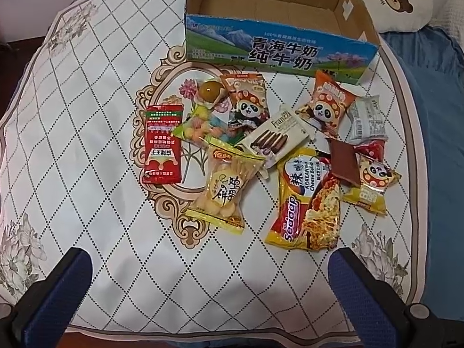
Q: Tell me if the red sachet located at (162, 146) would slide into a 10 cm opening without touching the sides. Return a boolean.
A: True
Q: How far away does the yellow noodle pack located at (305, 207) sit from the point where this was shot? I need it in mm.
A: 400
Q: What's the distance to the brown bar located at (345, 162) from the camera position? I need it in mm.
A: 429
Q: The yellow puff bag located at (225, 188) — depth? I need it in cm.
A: 40.6
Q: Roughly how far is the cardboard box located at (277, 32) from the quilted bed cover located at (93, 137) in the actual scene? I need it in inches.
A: 13.2
